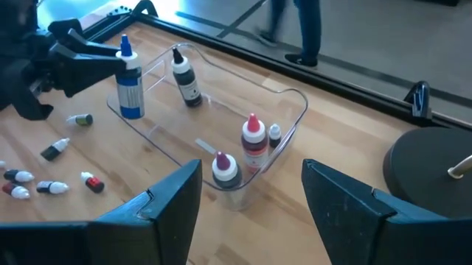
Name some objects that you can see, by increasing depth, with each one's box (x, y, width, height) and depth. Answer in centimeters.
1. bottle with red cap: [241, 113, 27, 59]; 24.7 cm
2. bottle with red cap: [212, 152, 32, 57]; 26.3 cm
3. black round base: [383, 127, 89, 91]; 31.7 cm
4. bottle with black cap: [171, 48, 31, 59]; 39.6 cm
5. clear plastic bin: [108, 43, 200, 168]; 42.9 cm

